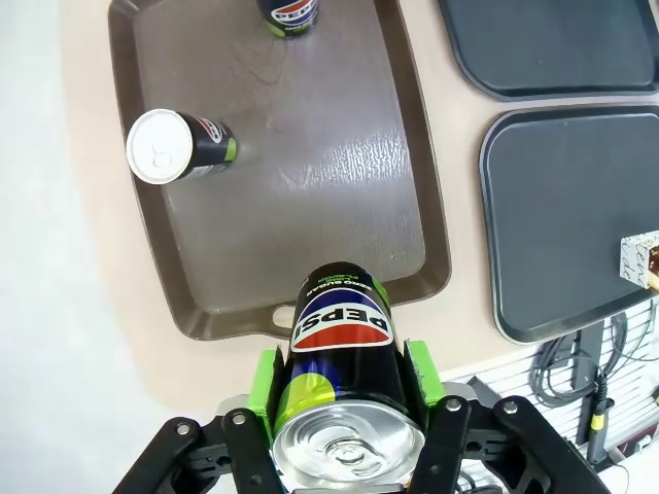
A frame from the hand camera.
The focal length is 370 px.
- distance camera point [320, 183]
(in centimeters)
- 35.3 centimeters
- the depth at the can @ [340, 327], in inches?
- 5.3 inches
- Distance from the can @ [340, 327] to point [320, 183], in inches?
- 9.3 inches
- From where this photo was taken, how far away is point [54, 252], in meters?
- 0.373 meters
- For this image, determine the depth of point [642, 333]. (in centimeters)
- 57.8 centimeters
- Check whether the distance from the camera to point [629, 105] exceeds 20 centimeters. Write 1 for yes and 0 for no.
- 1
